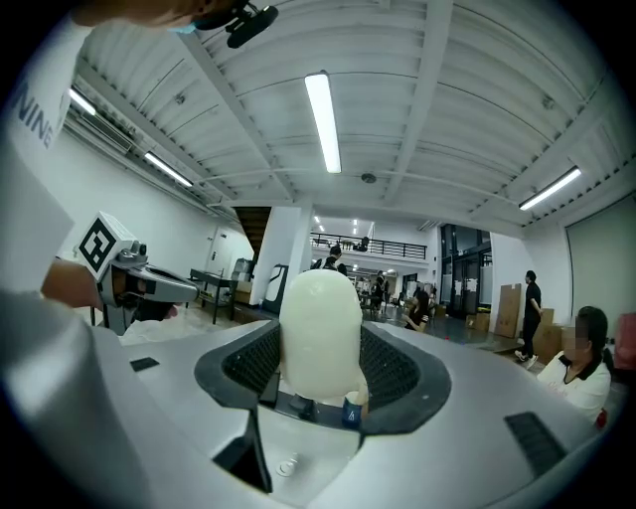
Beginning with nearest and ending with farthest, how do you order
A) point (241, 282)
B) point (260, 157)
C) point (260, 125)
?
point (260, 125)
point (260, 157)
point (241, 282)

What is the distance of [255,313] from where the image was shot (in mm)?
2746

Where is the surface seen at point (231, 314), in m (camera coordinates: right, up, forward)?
(-1.829, -1.328, 2.719)

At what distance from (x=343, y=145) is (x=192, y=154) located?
269.0 cm

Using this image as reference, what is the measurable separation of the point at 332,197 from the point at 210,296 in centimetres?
330.8

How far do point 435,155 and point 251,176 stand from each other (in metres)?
3.084

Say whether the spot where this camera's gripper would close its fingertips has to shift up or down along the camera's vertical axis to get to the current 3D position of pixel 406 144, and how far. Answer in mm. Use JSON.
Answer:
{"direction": "up", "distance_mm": 1224}

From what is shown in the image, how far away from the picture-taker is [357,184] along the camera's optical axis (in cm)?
247.5

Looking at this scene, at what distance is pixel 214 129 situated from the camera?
1534 millimetres

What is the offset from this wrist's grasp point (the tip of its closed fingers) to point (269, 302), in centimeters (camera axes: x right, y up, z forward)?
(-107.8, -108.6, 298.8)

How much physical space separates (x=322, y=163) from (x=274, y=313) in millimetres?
2963

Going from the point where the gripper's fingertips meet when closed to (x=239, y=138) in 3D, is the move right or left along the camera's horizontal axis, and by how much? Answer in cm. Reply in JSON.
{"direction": "left", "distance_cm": 114.3}

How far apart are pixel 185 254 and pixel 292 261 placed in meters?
3.706

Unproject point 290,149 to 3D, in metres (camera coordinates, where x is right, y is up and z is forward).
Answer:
(-0.417, 1.446, 1.915)

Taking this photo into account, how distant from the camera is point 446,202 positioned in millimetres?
2270

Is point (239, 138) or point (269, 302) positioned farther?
point (269, 302)

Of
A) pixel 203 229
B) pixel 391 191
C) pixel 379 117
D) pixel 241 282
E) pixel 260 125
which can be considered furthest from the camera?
pixel 203 229

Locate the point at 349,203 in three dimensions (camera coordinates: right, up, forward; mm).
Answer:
(556, 886, 2742)

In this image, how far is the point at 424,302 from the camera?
6.062ft

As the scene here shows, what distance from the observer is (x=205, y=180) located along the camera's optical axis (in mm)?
2526

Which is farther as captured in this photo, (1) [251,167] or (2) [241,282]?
(2) [241,282]

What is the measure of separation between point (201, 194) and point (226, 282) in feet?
9.167

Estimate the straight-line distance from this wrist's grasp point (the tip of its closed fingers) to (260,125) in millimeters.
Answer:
2283

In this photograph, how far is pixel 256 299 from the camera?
304.3 cm

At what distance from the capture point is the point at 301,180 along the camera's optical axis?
2.624 m

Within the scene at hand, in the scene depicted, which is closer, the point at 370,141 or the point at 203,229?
the point at 370,141

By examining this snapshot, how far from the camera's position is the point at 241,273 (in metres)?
3.636
